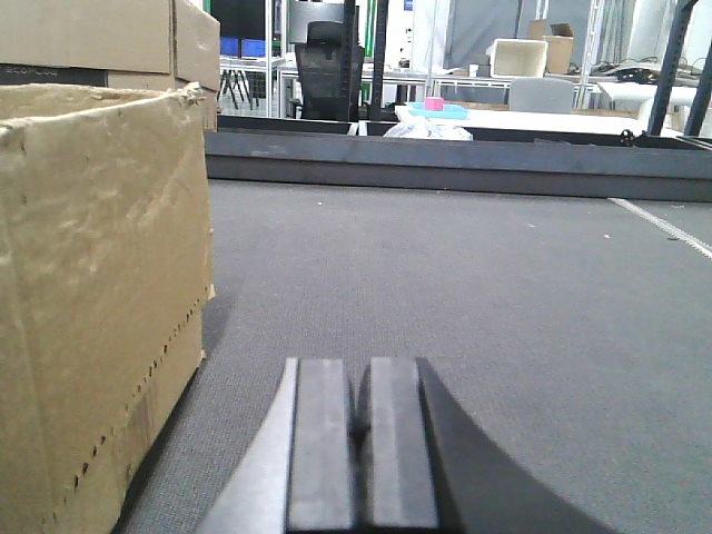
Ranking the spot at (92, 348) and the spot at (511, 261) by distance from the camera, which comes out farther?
spot at (511, 261)
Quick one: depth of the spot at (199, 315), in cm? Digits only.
40.4
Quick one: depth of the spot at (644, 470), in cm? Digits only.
33.2
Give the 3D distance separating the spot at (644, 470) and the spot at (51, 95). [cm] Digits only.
41.7
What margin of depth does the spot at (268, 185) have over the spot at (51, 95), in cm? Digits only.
64.9
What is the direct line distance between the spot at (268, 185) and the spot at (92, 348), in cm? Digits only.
74.5
